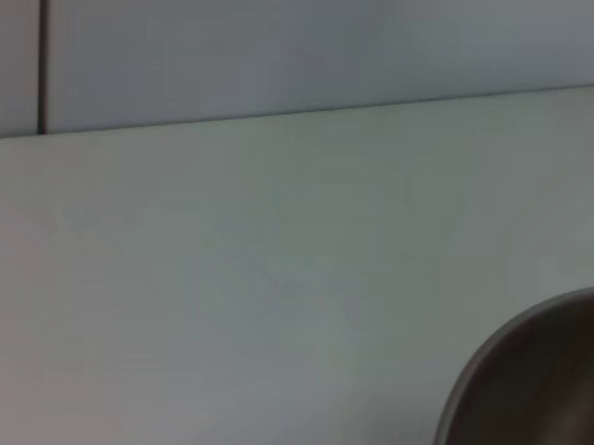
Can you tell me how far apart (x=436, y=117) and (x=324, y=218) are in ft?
0.425

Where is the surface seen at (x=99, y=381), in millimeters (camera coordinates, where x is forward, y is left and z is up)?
(277, 73, -59)

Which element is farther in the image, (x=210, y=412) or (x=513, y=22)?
(x=513, y=22)

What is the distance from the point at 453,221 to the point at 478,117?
104 mm

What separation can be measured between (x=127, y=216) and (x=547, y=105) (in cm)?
30.2

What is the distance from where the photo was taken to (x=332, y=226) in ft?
1.214

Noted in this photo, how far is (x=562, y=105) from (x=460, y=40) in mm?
109

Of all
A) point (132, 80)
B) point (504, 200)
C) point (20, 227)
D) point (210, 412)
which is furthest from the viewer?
point (504, 200)

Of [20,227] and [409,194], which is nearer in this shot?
[20,227]

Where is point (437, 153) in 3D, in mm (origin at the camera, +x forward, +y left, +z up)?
(436, -81, 40)

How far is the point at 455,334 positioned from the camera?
1.116 feet

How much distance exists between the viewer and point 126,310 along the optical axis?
0.303 m

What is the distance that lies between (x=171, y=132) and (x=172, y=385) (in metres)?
0.153

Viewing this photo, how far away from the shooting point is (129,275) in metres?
0.316

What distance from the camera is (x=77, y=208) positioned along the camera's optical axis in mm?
335

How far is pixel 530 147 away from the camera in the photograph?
0.464 metres

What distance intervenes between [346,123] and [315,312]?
14.4cm

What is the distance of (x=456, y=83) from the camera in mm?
470

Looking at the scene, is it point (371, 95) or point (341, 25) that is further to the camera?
point (371, 95)

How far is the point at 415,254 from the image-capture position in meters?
0.371

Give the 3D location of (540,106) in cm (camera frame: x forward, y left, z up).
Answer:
(50.2, -15.8, 7.6)

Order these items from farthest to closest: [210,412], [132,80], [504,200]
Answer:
[504,200] > [132,80] > [210,412]

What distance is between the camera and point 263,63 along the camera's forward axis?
0.391 m
